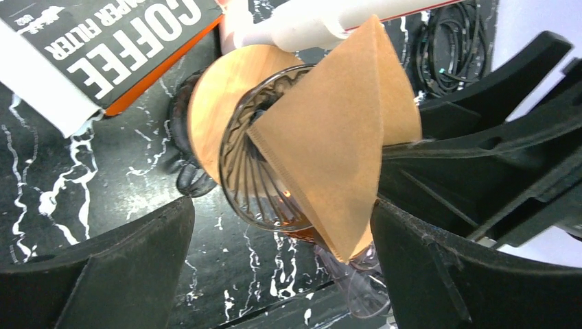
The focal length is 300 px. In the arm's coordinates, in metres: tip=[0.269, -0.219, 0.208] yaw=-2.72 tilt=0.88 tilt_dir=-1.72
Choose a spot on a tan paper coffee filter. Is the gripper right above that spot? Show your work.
Tan paper coffee filter: at (346, 112)
Spot straight below the gripper: (219, 175)
Gap right in the picture: about 0.024 m
Gap up in the picture: about 0.044 m
Picture right, in the arm's axes = (cos(yaw), sin(yaw)) = (cos(-2.72), sin(-2.72)) = (-0.912, -0.409)
Picture up, in the arm's axes = (-sin(yaw), cos(yaw)) = (0.409, -0.912)
Move = gap right * picture right + gap up * picture up = 0.024 * (-0.912, -0.409) + 0.044 * (0.409, -0.912) = (-0.004, -0.050) m
New position = tip + move = (0.269, -0.219) + (-0.004, -0.050) = (0.265, -0.269) m
Distance to move = sqrt((-0.004)^2 + (-0.050)^2) = 0.050 m
Lined up (within 0.02 m)? 0.050 >= 0.02, so no
